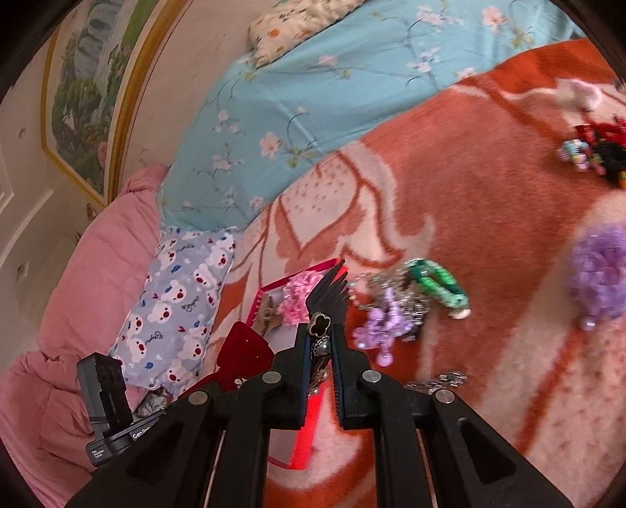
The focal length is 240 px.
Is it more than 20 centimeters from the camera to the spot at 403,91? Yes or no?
yes
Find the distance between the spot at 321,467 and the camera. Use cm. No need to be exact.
20 centimeters
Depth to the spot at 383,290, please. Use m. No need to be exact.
0.29 meters
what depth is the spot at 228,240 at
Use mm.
728 millimeters
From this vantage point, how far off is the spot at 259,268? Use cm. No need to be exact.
57 centimeters
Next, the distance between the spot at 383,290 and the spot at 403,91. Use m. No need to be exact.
0.37 meters
